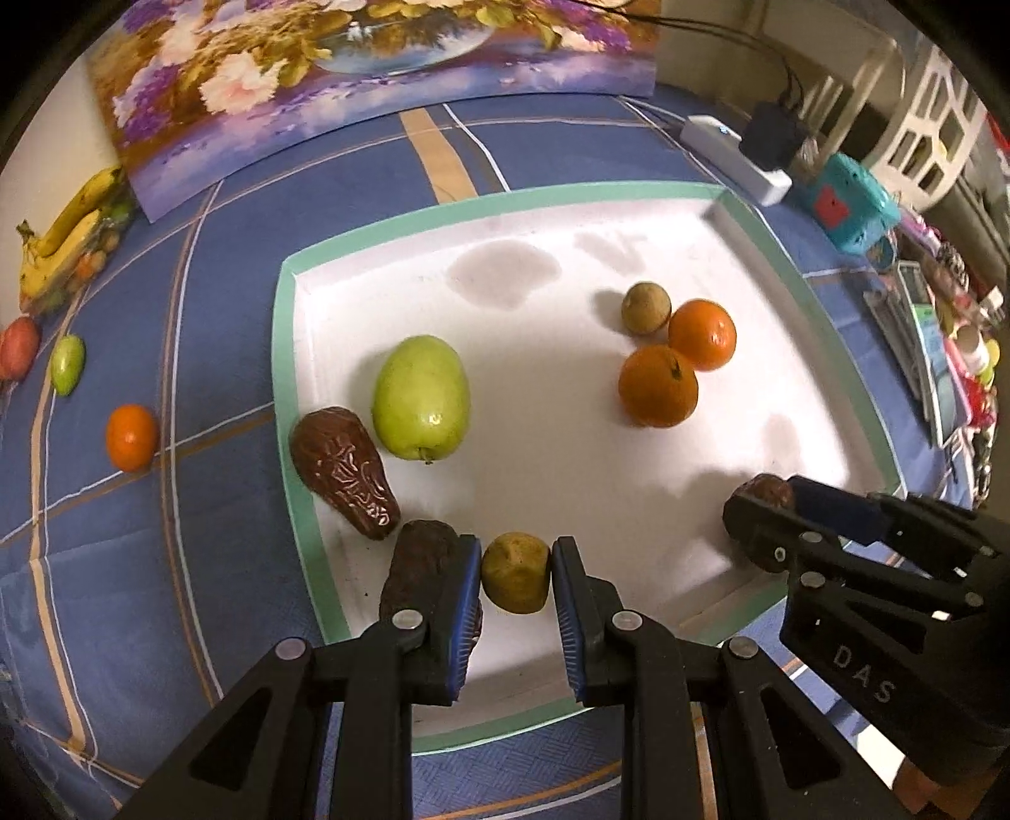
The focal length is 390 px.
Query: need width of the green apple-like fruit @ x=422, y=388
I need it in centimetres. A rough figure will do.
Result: 3 centimetres
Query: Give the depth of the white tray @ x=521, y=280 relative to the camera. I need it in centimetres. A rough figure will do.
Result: 19 centimetres
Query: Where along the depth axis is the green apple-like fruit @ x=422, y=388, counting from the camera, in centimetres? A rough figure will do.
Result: 13 centimetres
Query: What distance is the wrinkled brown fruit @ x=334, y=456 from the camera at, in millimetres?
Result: 127 millimetres
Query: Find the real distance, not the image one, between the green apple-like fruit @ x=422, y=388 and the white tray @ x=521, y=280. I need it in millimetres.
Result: 95 millimetres
